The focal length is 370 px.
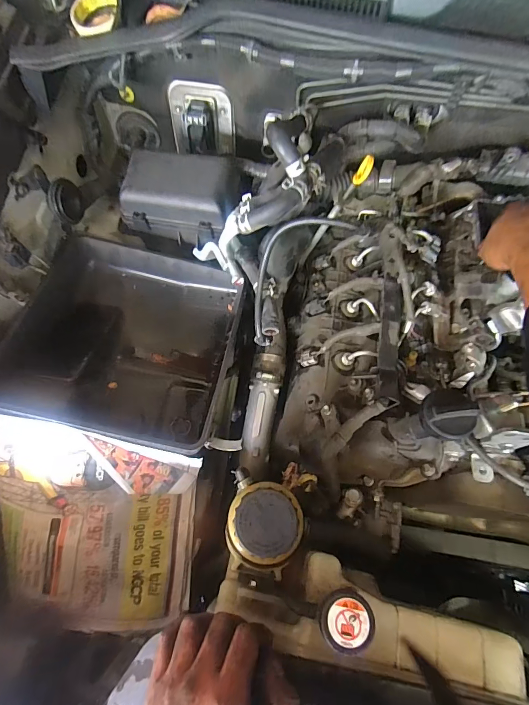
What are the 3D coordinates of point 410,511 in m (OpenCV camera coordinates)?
(0.250, 0.273, 0.628)

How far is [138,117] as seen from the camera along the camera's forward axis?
75.4 centimetres

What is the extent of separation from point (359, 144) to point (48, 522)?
73.6 cm

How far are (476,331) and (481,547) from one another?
34.9 cm

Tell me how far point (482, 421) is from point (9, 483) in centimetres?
59.9

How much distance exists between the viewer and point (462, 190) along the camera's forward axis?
2.409 feet

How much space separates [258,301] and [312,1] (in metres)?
0.39

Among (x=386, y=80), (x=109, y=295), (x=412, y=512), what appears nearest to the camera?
(x=386, y=80)

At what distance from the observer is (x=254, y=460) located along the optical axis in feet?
1.91

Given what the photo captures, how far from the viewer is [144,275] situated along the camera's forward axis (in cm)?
66.7

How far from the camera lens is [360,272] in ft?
2.10

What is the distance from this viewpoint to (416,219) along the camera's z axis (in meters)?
0.72

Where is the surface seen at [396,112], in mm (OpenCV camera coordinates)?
(226, -410, 645)

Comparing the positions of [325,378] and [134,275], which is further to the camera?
[134,275]

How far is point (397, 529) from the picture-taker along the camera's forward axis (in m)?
0.55

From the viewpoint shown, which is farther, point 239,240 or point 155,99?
point 155,99

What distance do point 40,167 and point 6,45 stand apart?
153mm

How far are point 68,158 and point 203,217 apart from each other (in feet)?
0.98

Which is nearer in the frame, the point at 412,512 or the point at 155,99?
the point at 412,512

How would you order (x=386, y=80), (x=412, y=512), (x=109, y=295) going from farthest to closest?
1. (x=109, y=295)
2. (x=412, y=512)
3. (x=386, y=80)

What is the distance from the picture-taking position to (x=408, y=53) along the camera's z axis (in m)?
0.50

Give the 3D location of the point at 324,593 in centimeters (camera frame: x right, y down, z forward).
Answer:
(6.0, 23.9, 36.2)

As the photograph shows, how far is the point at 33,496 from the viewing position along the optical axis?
48.9 cm
